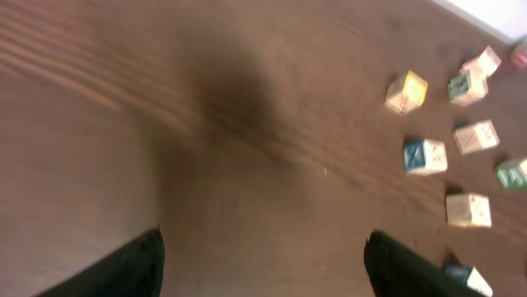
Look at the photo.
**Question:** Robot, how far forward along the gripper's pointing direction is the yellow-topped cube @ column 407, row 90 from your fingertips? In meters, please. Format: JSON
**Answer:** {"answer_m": 0.228}

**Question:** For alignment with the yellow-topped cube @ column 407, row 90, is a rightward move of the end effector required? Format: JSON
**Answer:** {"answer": true}

